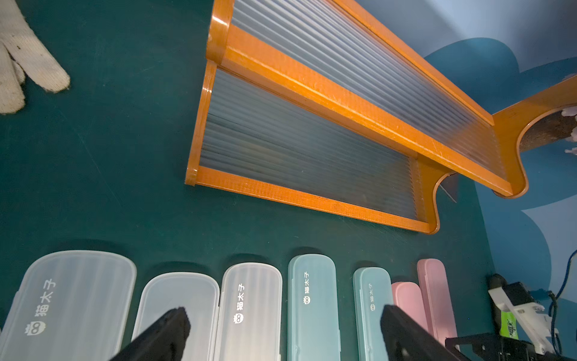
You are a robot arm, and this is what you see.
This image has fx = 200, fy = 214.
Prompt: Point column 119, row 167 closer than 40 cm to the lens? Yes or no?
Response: yes

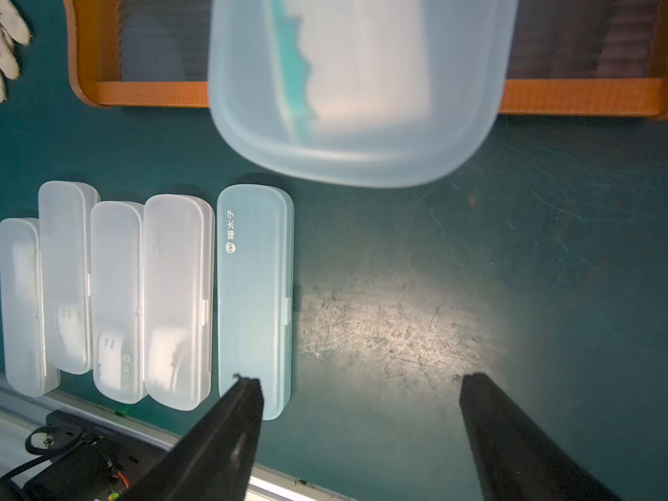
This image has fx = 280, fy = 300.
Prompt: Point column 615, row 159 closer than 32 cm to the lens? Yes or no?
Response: yes

